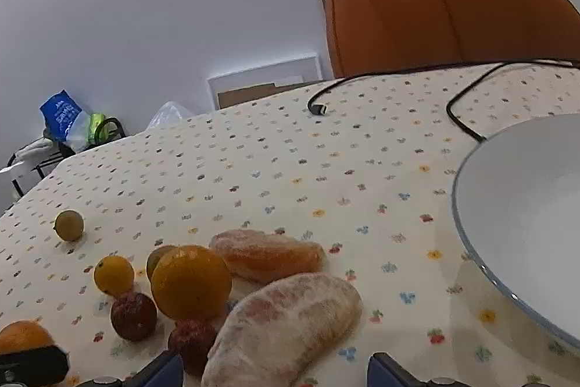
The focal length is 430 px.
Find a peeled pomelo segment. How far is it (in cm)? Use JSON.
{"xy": [279, 358], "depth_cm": 17.0}
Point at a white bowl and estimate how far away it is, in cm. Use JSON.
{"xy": [552, 175], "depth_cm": 20.8}
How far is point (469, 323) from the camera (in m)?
0.170
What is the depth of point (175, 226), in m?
0.306
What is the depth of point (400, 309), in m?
0.187
